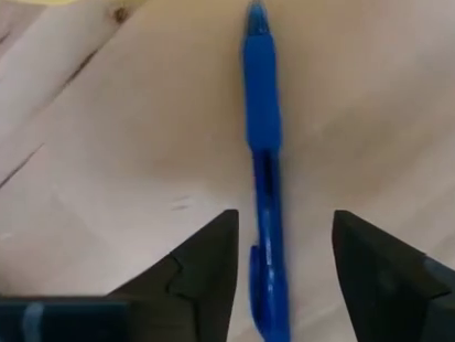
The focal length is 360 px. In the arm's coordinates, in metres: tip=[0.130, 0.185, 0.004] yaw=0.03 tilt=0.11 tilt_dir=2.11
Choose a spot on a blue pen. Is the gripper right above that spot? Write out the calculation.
Blue pen: at (268, 266)
Going straight down, the gripper lands at: (290, 211)
Gap right in the picture ≈ -0.008 m
Gap up in the picture ≈ -0.019 m
Picture right, in the arm's axes = (cos(yaw), sin(yaw)) = (cos(0.03), sin(0.03)) = (1.000, 0.030)
Picture up, in the arm's axes = (-sin(yaw), cos(yaw)) = (-0.030, 1.000)
Move = gap right × picture right + gap up × picture up = -0.008 × (1.000, 0.030) + (-0.019) × (-0.030, 1.000) = (-0.007, -0.019) m
New position = tip + move = (0.130, 0.185) + (-0.007, -0.019) = (0.123, 0.166) m
Distance to move = √((-0.007)² + (-0.019)²) = 0.02025 m
Lined up (within 0.02 m)? 0.02025 ≥ 0.02, so no
